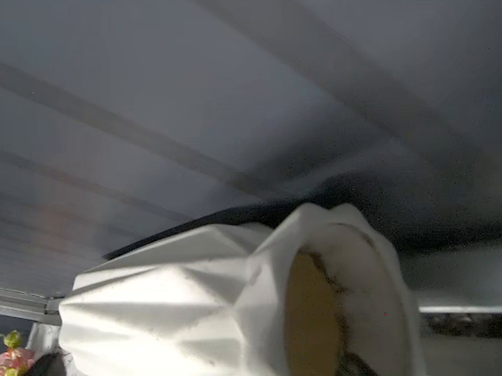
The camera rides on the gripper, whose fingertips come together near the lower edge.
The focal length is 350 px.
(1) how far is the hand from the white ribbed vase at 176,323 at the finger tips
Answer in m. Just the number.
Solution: 0.021
